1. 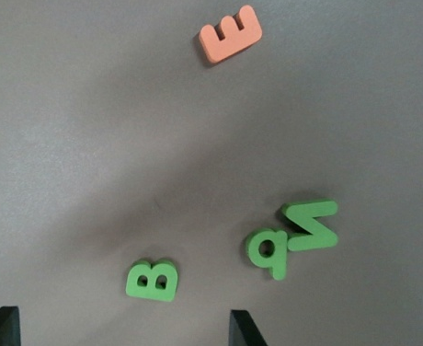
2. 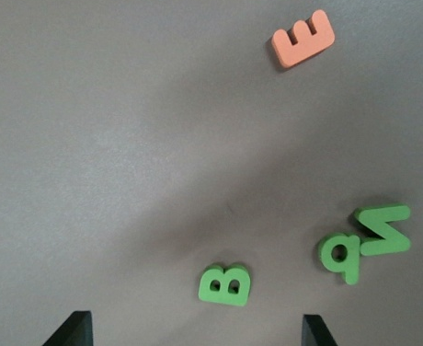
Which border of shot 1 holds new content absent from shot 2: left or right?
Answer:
Right
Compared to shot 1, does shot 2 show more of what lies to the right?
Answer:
No
